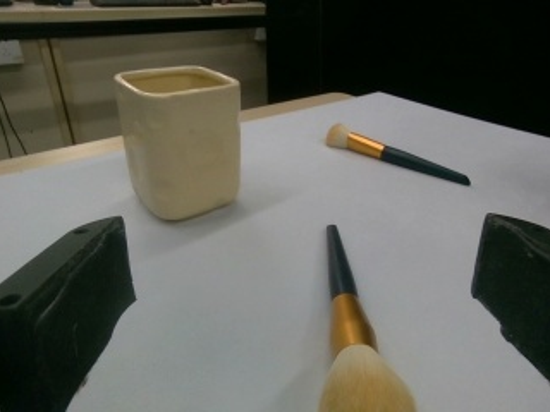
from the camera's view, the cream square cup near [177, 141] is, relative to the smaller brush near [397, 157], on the left.
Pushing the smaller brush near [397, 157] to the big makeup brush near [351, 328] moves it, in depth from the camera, closer
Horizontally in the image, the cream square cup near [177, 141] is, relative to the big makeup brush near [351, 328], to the left.
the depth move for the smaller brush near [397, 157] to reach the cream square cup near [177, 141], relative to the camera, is closer
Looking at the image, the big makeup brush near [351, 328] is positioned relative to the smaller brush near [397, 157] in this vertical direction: down.
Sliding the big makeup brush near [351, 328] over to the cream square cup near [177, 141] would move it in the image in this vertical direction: up.
